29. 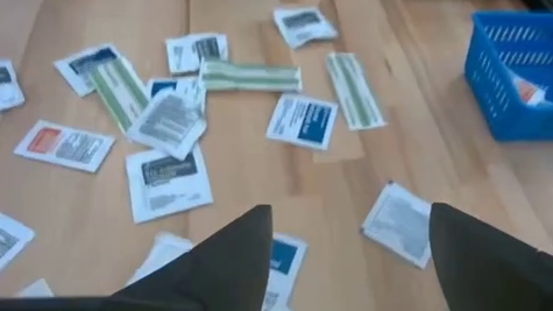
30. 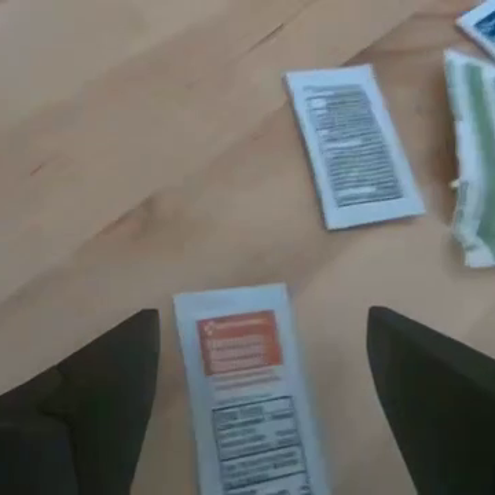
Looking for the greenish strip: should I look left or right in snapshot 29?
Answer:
left
